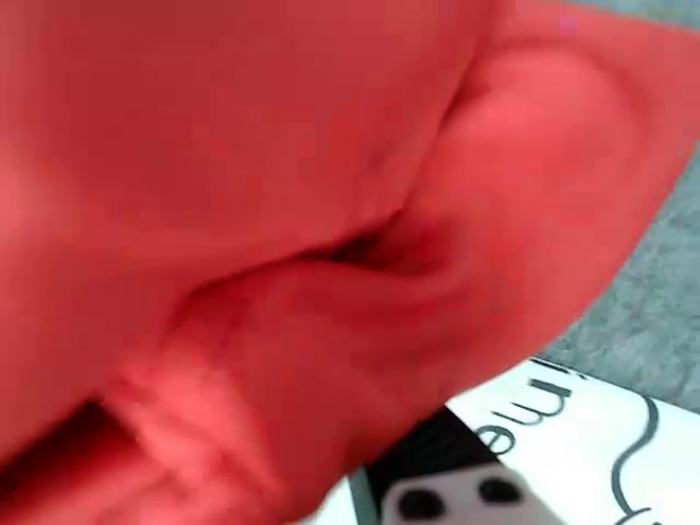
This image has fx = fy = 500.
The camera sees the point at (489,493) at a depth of 5 centimeters.
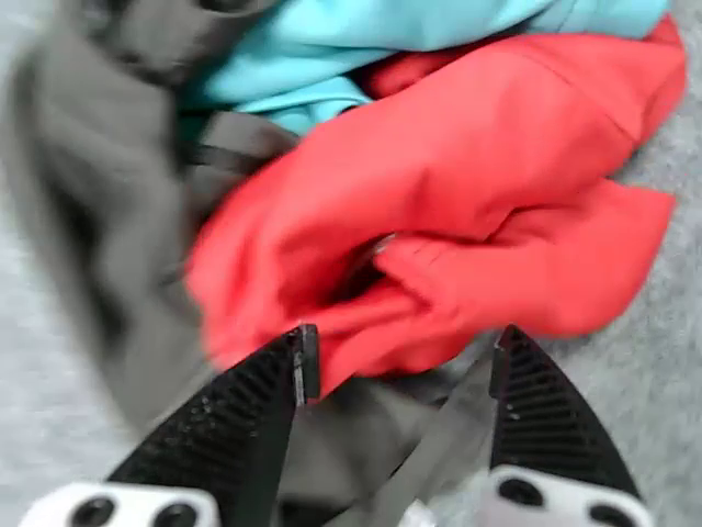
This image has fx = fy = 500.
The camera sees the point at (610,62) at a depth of 14 centimeters.
